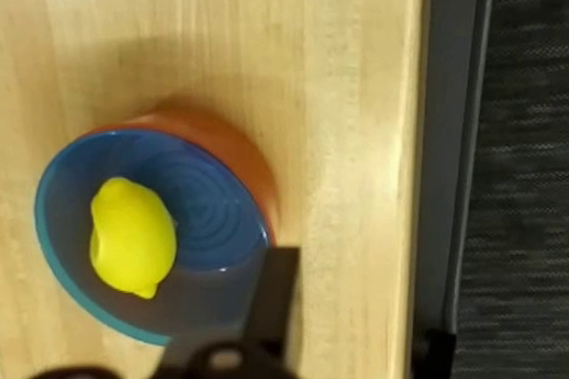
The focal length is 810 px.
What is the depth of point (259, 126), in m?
0.40
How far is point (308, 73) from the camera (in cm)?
38.1
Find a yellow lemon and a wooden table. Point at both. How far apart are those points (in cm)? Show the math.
Yellow lemon: at (133, 237), depth ~ 37.6 cm
Wooden table: at (353, 34), depth ~ 36.8 cm
Offset in the image plane ~ 13.9 cm
Depth offset = 37.6 - 36.8 = 0.8 cm
Straight-line distance = sqrt(offset in the image plane**2 + depth offset**2) = sqrt(13.9**2 + 0.8**2) = 13.9 cm
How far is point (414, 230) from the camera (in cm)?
45.6
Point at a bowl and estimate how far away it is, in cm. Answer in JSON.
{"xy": [210, 210], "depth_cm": 39.0}
